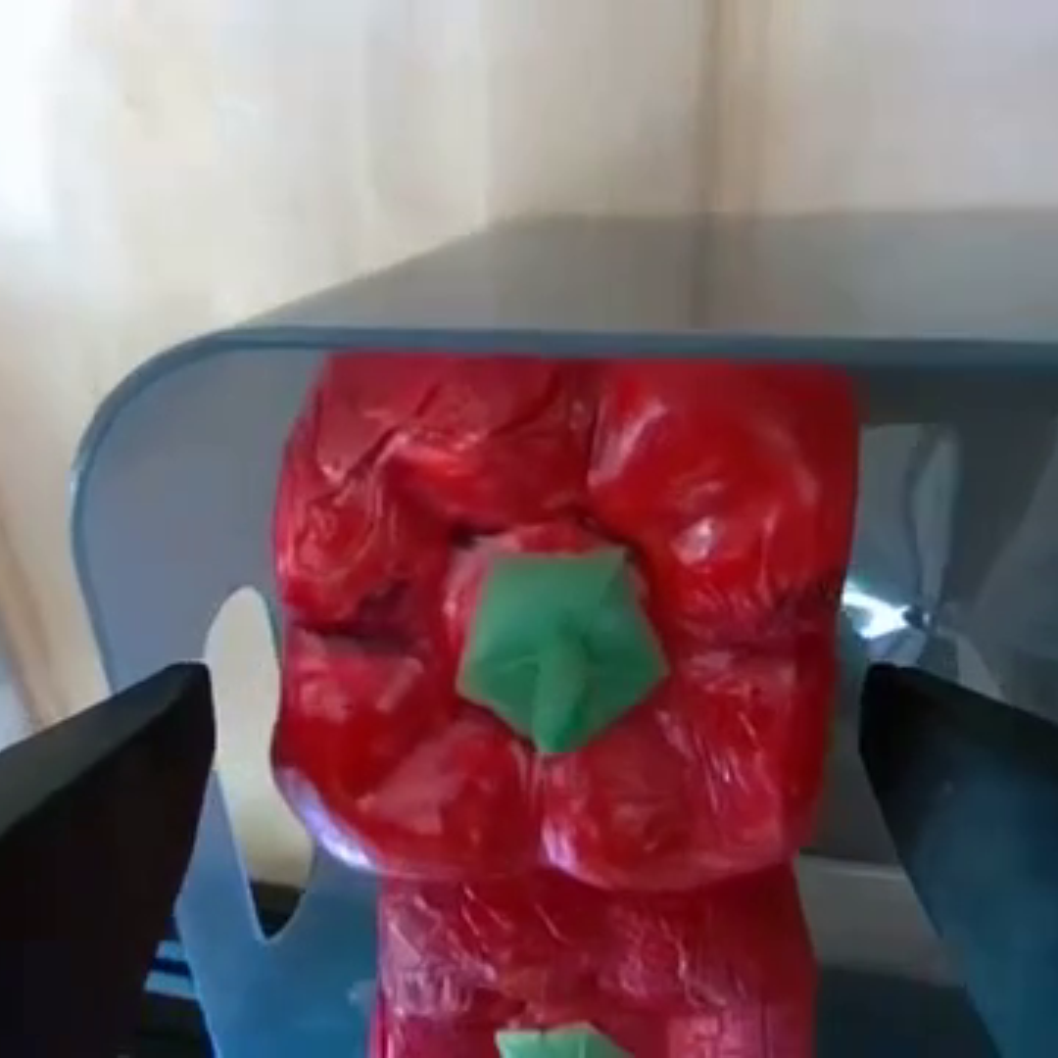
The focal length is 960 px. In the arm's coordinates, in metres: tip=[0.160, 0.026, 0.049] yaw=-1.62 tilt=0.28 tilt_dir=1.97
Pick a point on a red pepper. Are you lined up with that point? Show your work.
Red pepper: at (551, 653)
Spot straight below the gripper: (543, 704)
Error right in the picture ~ 0.002 m
Error up in the picture ~ 0.016 m
Picture right, in the arm's axes = (cos(yaw), sin(yaw)) = (cos(-1.62), sin(-1.62)) = (-0.049, -0.999)
Picture up, in the arm's axes = (-sin(yaw), cos(yaw)) = (0.999, -0.049)
Move = error right * picture right + error up * picture up = 0.002 * (-0.049, -0.999) + 0.016 * (0.999, -0.049) = (0.016, -0.003) m
Target = tip + move = (0.160, 0.026) + (0.016, -0.003) = (0.176, 0.023) m
Distance to move = sqrt(0.016**2 + (-0.003)**2) = 0.016 m
Lined up (within 0.02 m)? 0.016 < 0.02, so yes
